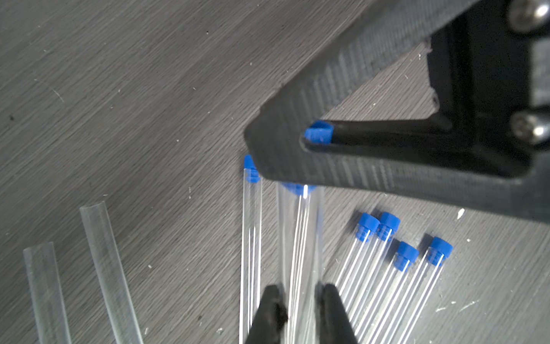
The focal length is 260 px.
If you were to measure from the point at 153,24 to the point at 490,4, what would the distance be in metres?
0.257

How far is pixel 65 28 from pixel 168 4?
0.287ft

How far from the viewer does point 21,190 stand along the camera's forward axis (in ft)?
0.692

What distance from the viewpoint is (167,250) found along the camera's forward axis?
212mm

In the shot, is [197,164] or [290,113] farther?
[197,164]

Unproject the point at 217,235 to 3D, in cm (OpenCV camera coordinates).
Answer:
(-4.5, 4.8, 21.4)

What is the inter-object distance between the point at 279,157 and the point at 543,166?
5.5cm

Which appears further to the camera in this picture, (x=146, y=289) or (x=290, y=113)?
(x=146, y=289)

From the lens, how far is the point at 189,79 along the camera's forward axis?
229mm

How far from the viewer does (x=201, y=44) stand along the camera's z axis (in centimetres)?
23.3

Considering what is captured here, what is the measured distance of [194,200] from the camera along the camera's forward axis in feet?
0.711

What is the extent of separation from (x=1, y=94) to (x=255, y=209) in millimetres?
220

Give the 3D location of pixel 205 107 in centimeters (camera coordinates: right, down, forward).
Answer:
(-6.0, -5.3, 22.7)

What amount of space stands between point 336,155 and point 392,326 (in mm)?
213

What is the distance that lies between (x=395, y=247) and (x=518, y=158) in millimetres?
189

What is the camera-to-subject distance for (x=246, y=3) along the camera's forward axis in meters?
0.241

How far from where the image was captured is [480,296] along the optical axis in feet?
0.729

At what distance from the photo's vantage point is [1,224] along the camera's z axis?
0.680ft

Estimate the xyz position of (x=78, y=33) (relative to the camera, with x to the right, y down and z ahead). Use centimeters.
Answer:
(-16.8, -11.2, 22.7)

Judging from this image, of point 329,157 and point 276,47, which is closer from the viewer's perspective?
point 329,157

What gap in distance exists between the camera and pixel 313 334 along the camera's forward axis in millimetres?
71
